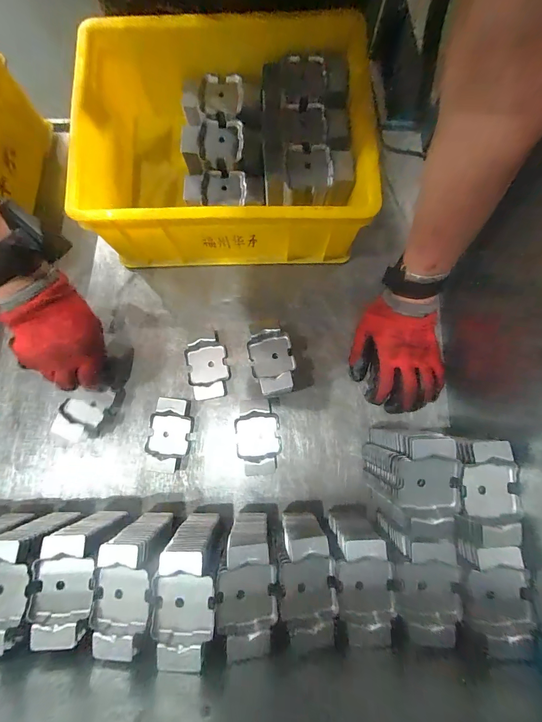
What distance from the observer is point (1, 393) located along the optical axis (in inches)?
17.77

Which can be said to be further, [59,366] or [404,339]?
[404,339]

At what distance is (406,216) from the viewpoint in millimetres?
489

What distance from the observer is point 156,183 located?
19.87 inches

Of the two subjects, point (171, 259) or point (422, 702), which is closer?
point (422, 702)

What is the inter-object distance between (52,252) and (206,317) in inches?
7.43

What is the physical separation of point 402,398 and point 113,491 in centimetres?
37.9

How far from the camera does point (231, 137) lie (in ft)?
1.460

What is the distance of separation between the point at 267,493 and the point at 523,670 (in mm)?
273

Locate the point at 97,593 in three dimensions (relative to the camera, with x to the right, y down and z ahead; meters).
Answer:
(-0.159, 0.213, 0.311)

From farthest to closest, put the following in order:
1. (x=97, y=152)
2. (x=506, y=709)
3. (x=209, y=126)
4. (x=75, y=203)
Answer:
(x=209, y=126), (x=97, y=152), (x=75, y=203), (x=506, y=709)

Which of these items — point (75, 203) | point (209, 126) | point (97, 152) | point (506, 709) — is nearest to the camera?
point (506, 709)

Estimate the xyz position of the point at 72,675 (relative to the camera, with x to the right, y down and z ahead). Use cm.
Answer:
(-16.8, 26.7, 28.8)

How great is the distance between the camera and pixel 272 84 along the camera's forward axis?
425mm

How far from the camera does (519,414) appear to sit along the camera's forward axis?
315 mm

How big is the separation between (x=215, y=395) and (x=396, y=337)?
0.779 ft

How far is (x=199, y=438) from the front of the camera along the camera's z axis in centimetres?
43.8

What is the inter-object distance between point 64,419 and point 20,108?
414 millimetres

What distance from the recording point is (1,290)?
1.112ft

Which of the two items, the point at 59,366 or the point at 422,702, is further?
the point at 59,366

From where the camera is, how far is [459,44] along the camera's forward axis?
0.750 ft

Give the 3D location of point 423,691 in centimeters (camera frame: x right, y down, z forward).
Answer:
(12.8, 27.7, 28.5)

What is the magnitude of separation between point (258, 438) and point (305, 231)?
257mm
